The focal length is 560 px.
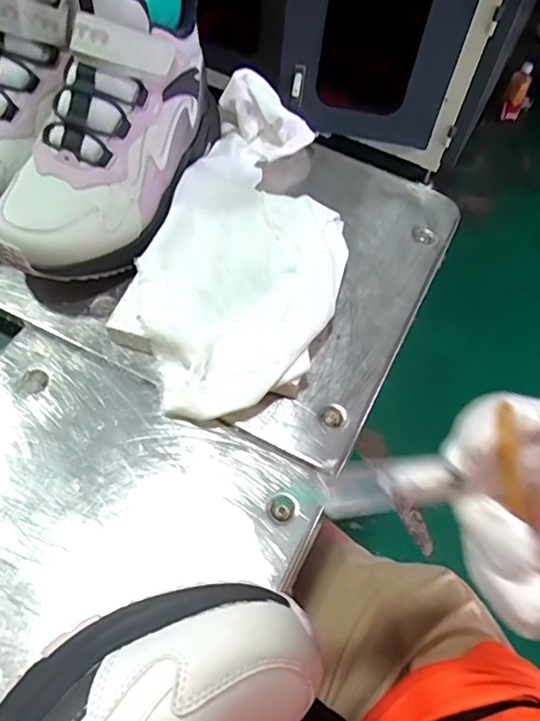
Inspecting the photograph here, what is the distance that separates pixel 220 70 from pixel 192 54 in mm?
1490

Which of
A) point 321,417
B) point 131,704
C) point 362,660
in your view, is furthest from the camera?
point 362,660

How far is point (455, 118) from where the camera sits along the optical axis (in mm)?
1492

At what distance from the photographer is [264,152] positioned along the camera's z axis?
0.508 metres

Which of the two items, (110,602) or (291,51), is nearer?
(110,602)

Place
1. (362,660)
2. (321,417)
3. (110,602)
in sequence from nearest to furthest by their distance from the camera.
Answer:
(110,602) < (321,417) < (362,660)

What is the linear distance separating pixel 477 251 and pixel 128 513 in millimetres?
1503

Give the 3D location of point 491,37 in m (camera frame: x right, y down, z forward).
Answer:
(0.519, -0.755, 1.320)

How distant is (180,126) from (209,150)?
0.050 metres

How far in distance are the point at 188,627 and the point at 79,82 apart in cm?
34.1

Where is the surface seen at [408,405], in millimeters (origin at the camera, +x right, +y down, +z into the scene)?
(344, 110, 1382)

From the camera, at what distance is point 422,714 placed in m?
0.391

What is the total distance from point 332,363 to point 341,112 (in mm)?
1335

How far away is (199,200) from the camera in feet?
1.430

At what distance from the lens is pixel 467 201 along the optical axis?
1661 mm

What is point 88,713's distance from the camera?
18.9 cm

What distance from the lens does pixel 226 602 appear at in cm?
22.0

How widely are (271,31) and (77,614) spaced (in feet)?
4.893

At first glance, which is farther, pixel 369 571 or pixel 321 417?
pixel 369 571

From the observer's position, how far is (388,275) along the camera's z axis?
0.446m

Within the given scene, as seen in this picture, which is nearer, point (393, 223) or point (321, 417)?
point (321, 417)

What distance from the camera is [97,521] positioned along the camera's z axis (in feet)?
1.065

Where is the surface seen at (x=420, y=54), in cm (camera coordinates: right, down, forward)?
(36.2, -73.3, 135.4)
